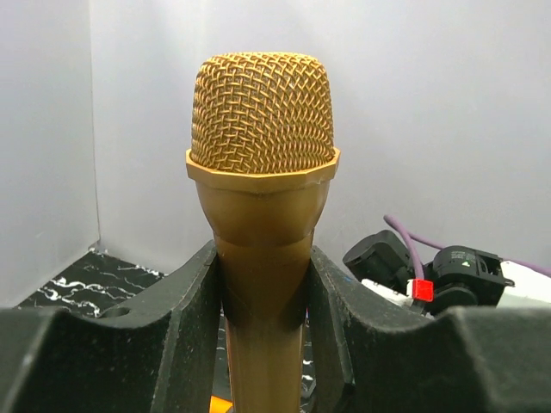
In the depth comparison of pixel <188, 51> and pixel <294, 85>, the closer one is pixel <294, 85>.
Between pixel <164, 244> and pixel <338, 240>, the one lying at greater depth is pixel <164, 244>.
Pixel <398, 171> and pixel <188, 51> sit about 44.6 cm from each other.
